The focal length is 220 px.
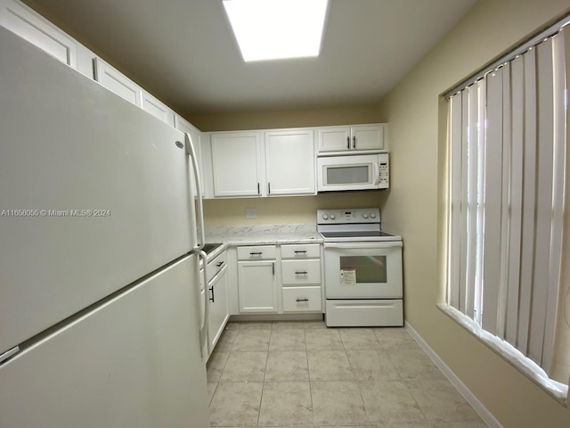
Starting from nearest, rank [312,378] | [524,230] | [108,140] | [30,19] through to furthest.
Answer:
[108,140]
[30,19]
[524,230]
[312,378]

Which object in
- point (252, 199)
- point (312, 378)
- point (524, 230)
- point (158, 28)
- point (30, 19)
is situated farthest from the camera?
point (252, 199)

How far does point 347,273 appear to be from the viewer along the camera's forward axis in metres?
2.21

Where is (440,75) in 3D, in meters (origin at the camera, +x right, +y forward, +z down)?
(1.10, 1.53, -0.98)

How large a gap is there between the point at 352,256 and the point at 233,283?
50.5 inches

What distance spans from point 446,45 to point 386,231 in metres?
1.72

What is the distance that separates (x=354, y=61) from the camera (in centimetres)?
176

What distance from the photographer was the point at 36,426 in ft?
1.22

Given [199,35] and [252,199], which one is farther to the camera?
[252,199]

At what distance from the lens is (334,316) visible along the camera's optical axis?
2203 mm

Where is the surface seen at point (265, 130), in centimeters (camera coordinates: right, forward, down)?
(-22, 245, -94)

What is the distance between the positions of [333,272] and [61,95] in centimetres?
218

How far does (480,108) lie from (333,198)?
162 centimetres

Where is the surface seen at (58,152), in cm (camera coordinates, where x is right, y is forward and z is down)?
(-46, 44, -12)

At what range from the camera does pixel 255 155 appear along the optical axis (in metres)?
2.48

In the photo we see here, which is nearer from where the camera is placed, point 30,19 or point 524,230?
point 30,19

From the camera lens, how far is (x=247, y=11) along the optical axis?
4.00 ft

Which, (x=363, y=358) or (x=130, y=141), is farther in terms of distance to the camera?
(x=363, y=358)

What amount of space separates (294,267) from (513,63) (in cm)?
207

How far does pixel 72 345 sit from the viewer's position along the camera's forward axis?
0.45m

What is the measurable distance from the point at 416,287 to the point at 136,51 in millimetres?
2896

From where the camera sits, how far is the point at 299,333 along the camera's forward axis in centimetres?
215

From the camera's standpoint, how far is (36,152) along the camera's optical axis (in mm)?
396
